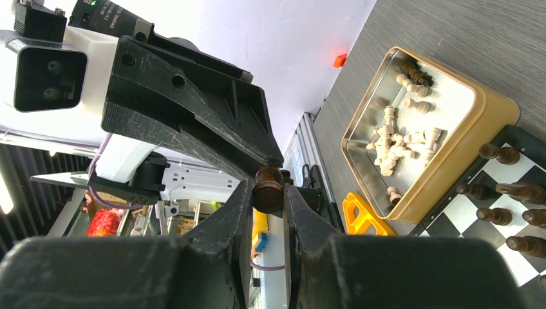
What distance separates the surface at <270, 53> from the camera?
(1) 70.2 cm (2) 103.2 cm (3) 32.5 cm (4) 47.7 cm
(1)
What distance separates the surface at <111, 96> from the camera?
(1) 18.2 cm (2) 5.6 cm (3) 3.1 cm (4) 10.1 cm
(1)
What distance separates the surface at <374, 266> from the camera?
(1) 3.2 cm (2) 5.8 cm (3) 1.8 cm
(1)
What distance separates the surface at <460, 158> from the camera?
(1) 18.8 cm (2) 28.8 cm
(2)
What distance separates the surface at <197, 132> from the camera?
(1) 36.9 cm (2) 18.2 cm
(2)
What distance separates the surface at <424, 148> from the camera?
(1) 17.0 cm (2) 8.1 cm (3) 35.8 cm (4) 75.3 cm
(3)
